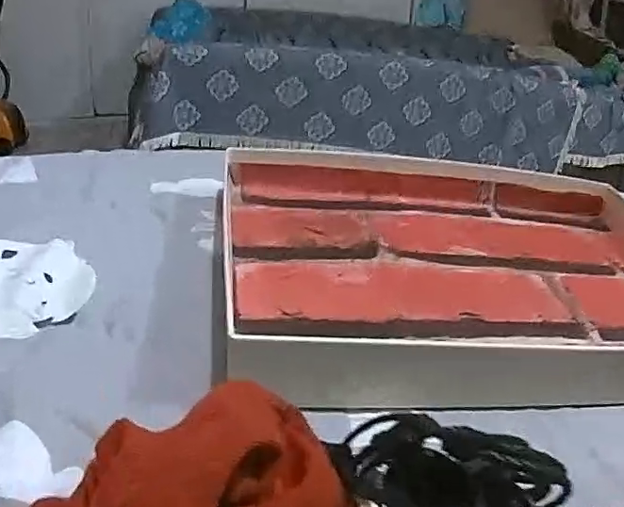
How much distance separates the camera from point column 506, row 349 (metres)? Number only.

0.224

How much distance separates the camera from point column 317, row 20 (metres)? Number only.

3.121

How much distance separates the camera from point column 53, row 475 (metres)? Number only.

0.176

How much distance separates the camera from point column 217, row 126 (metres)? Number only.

1.474

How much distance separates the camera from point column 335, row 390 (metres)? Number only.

0.224

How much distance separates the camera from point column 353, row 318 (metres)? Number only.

0.288

